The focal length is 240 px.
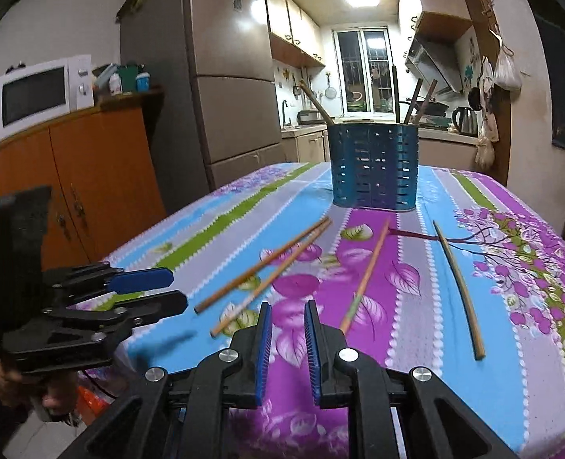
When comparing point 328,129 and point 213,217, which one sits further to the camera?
point 213,217

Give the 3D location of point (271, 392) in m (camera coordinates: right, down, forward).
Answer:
(-0.008, 0.103, 0.130)

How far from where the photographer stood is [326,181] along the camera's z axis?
0.563m

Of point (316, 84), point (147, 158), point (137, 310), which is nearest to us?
point (137, 310)

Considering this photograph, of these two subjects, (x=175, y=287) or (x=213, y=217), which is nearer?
(x=175, y=287)

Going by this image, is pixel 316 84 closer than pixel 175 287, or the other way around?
pixel 175 287

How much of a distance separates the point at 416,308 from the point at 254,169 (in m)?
0.985

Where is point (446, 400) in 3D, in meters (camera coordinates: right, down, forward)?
(0.049, 0.050, 0.046)

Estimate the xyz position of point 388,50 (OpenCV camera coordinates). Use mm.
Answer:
(1431, -2502, 2469)

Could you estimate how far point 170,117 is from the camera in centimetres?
85.5

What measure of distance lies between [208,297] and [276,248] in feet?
0.372

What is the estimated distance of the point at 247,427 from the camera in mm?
108

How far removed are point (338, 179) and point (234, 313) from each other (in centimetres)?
28.4

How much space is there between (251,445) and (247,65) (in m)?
1.210

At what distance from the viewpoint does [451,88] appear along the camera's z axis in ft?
4.678

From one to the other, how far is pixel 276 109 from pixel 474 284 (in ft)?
4.097

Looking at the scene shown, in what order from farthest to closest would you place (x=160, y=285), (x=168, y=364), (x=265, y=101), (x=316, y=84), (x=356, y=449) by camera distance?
(x=316, y=84) > (x=265, y=101) > (x=160, y=285) > (x=168, y=364) > (x=356, y=449)

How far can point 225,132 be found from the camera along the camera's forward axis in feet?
2.943

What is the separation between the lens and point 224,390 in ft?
0.209

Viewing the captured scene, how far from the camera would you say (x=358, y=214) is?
366 millimetres

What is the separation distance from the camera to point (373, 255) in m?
0.256

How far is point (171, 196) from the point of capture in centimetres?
104.5

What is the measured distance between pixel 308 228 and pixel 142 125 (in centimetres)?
87.0
